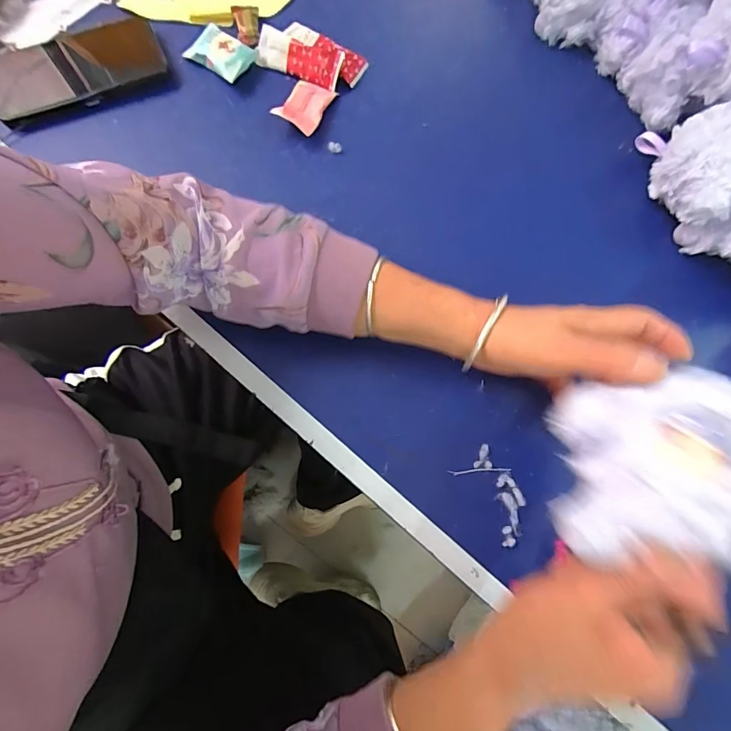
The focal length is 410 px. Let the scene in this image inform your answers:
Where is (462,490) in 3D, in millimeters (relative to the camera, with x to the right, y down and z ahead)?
(82, 106, 333)

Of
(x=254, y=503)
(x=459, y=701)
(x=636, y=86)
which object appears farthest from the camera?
(x=254, y=503)

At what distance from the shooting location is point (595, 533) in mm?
208

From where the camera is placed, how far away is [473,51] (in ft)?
1.556

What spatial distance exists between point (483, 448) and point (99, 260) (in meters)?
0.301

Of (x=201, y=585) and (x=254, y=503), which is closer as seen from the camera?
(x=201, y=585)

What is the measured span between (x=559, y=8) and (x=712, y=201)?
0.878 ft

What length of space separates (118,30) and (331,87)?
0.748 ft

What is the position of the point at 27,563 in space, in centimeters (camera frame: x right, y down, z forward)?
(-18.7, 11.1, 22.5)

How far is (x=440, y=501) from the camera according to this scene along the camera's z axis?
13.04 inches

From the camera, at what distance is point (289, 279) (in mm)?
306

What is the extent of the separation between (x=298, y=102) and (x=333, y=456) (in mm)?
348

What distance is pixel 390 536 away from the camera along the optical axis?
0.822 metres

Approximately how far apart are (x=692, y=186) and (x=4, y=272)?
498 mm

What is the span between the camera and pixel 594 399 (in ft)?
0.816

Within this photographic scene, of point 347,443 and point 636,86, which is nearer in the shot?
point 347,443

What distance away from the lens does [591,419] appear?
24.6 cm

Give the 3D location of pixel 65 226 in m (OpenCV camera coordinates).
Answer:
(-0.162, -0.074, 0.230)

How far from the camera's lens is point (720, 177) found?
343mm

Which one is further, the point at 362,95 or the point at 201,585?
the point at 362,95

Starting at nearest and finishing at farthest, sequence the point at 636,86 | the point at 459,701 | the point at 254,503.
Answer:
the point at 459,701 < the point at 636,86 < the point at 254,503

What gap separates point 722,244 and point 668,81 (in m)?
0.173

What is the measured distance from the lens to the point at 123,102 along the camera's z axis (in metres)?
0.425
